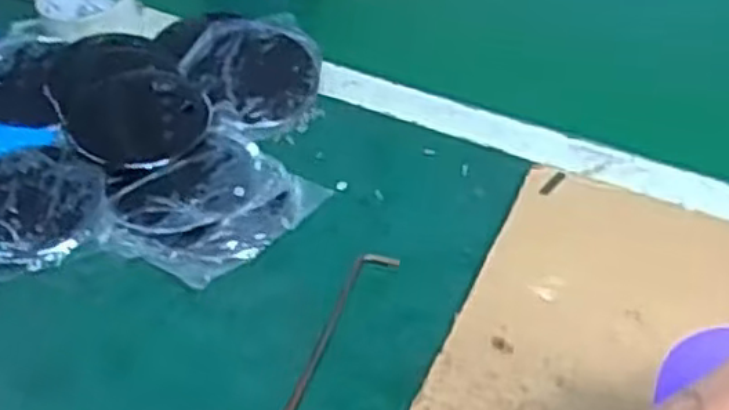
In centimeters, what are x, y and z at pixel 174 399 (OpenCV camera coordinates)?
(-11.0, 11.2, 51.2)

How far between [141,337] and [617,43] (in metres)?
0.73

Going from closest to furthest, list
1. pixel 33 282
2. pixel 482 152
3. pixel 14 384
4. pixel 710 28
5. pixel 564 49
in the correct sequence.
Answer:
pixel 14 384 → pixel 33 282 → pixel 482 152 → pixel 710 28 → pixel 564 49

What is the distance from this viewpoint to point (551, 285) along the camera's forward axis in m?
0.55

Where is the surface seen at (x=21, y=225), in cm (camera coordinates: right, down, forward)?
(-23.6, 1.4, 59.9)

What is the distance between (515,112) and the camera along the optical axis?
1.15m

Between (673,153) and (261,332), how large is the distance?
687 mm

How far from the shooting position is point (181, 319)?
0.55 meters

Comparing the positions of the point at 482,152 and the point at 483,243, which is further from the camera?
the point at 482,152

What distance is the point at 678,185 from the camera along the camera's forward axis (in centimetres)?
63.0

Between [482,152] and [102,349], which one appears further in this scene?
[482,152]

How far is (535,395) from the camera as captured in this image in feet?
1.64

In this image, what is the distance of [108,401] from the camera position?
1.685ft

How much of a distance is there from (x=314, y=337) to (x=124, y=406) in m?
0.12

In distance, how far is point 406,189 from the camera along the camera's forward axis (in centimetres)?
63.3

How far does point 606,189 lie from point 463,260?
12.1 centimetres

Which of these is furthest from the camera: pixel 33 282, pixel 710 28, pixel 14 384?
pixel 710 28

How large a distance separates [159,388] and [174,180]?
0.538 feet

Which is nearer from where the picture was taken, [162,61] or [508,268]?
[508,268]

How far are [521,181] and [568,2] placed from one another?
527 mm

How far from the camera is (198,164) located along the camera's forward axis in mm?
634

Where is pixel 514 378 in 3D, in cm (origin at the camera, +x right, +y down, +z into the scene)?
(8.3, 9.7, 50.7)

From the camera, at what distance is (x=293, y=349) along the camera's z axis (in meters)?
0.53
